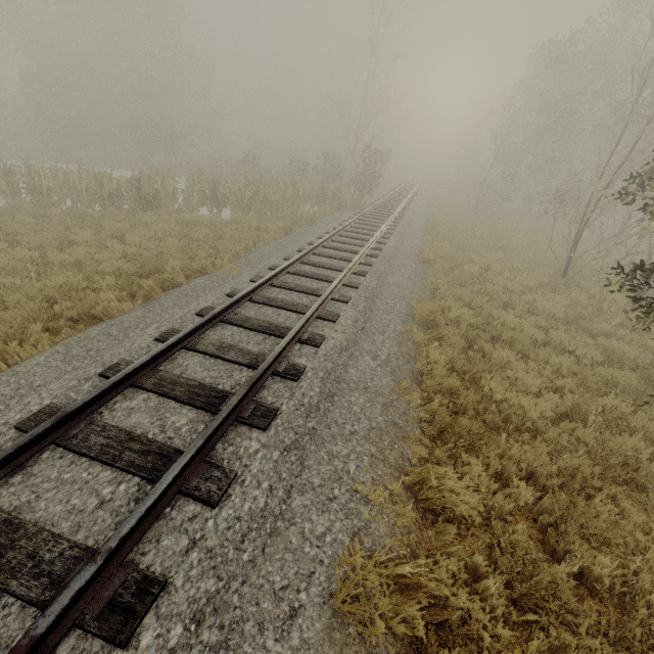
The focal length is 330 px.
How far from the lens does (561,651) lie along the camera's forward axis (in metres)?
2.87

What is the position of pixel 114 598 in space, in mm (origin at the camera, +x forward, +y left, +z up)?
(2377, 1541, -1972)

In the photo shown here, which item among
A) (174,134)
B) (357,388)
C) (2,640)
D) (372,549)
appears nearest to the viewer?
(2,640)

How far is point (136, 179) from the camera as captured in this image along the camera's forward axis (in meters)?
14.1

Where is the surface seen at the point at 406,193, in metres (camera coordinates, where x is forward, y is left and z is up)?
(31.56, -7.64, 12.87)

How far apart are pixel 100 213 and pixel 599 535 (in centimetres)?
1714

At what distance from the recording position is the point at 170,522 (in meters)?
2.93

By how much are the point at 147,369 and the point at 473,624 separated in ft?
15.0

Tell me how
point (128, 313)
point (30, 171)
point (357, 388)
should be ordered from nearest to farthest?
1. point (357, 388)
2. point (128, 313)
3. point (30, 171)

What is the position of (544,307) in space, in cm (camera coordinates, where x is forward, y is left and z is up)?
(911, -605, 56)

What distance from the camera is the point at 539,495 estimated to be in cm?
422

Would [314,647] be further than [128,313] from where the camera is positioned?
No

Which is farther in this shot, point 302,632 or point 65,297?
point 65,297

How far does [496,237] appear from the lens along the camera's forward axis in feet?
59.1

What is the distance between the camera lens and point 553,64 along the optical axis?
739 inches

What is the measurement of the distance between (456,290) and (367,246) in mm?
3320

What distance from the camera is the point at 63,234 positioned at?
383 inches

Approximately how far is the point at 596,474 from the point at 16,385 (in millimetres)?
7940

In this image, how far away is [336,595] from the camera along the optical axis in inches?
108

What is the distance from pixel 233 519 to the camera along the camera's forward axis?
3.03 meters

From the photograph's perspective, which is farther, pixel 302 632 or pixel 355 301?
pixel 355 301
